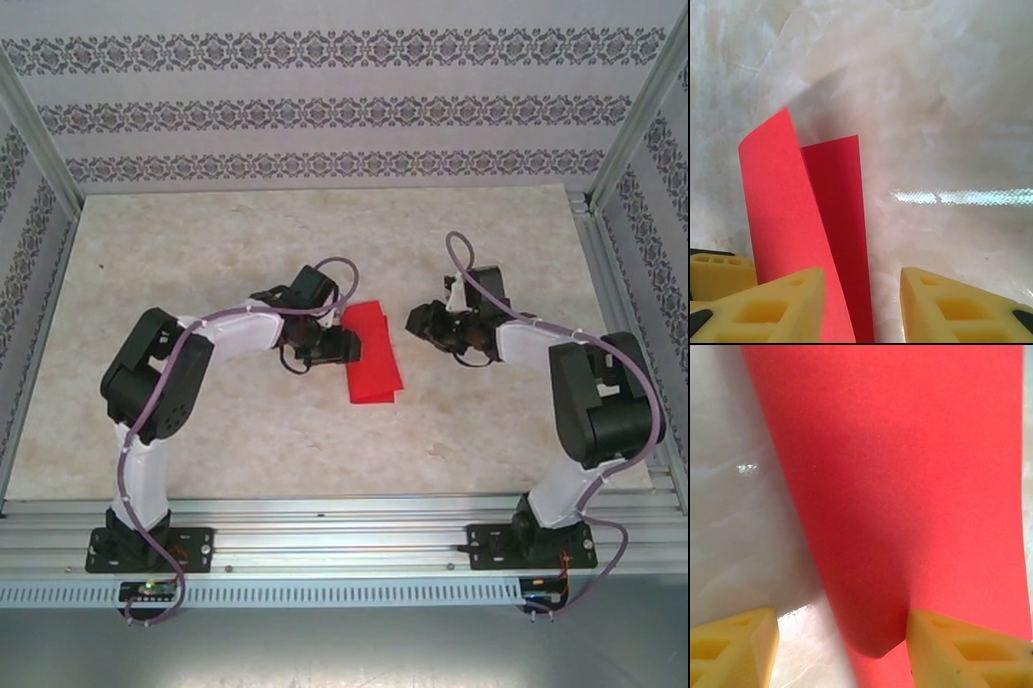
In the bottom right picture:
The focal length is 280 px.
camera depth of the point at [866, 525] (inches) = 3.9
camera depth of the sheet at [901, 488] (inches) = 4.2
camera depth of the point at [988, 561] (inches) = 5.7
camera depth of the point at [1006, 609] (inches) = 6.4
camera depth of the point at [872, 359] (inches) = 3.5
camera depth of the point at [970, 472] (inches) = 5.0
est. distance the sheet at [901, 488] to the point at [787, 465] (inches) = 1.7
measured depth of the point at [896, 630] (inches) = 4.3
